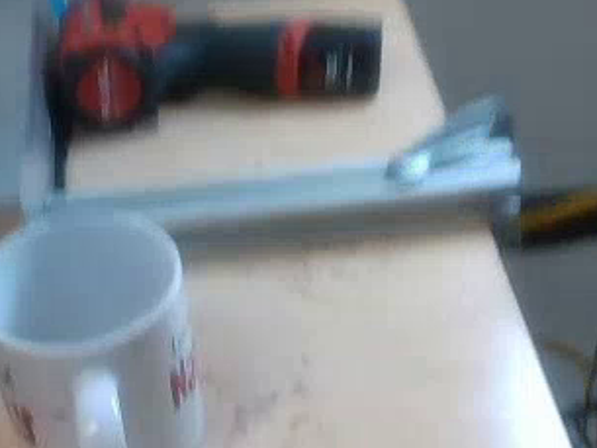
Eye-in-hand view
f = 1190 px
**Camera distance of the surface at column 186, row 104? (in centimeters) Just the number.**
71.8

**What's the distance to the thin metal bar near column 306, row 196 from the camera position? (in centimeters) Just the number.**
59.6

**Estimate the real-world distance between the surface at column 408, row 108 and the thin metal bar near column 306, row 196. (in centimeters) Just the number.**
13.2

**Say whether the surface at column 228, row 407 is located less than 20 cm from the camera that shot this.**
nope

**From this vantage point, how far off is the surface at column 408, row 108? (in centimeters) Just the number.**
70.1

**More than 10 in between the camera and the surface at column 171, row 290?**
yep

